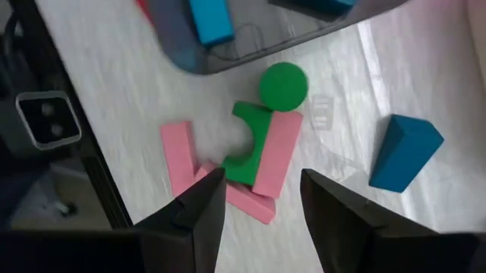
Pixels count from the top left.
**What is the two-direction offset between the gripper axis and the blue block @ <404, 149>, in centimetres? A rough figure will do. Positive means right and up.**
11, -2

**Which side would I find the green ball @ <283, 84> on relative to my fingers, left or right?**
right

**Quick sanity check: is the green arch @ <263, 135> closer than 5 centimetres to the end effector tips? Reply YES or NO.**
NO

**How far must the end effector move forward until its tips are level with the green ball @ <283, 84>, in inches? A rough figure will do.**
2

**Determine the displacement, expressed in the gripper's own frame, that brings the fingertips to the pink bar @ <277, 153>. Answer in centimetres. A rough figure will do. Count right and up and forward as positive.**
2, -3, 9

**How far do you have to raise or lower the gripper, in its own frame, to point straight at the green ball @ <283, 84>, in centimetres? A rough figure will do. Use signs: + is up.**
3

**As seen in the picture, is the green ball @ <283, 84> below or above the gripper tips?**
above

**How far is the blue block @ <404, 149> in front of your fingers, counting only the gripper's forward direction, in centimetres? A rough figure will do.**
8

